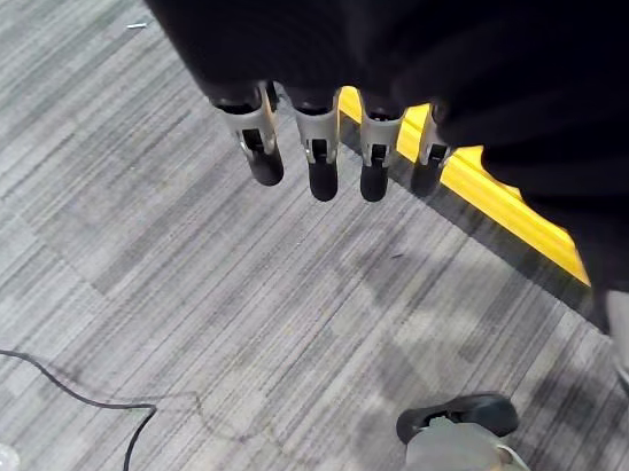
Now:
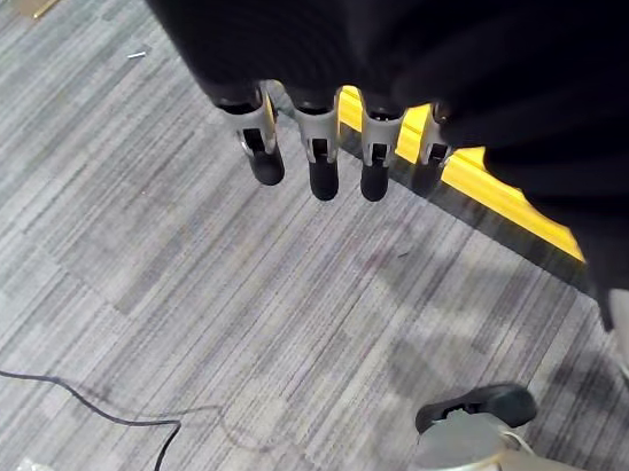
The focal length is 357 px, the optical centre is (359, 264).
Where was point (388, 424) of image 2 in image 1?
[368, 427]
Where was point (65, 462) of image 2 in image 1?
[29, 443]
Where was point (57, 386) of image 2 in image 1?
[26, 363]
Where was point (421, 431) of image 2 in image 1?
[406, 437]
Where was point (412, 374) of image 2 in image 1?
[397, 377]
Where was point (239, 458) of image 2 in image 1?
[212, 451]
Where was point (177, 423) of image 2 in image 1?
[152, 407]
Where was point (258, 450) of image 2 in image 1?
[235, 442]
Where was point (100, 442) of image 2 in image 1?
[67, 425]
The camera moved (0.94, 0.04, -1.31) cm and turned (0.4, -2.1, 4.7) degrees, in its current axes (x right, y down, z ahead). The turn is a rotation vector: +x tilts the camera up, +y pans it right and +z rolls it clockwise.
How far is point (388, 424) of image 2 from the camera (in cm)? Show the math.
Same point in image 1: (368, 427)
Lens distortion: small
Without the rotation = (368, 427) rotated by (-0.4, 2.1, -4.7) degrees = (395, 429)
Shift in x = 395 − 388 = 7 px, too small to triangulate
Depth by eye ≈ 55.6 cm
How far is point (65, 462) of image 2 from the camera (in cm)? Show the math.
Same point in image 1: (29, 443)
Lens distortion: small
Without the rotation = (29, 443) rotated by (-0.4, 2.1, -4.7) degrees = (67, 466)
Shift in y = 466 − 462 = 4 px, too small to triangulate
Depth by eye ≈ 55.9 cm
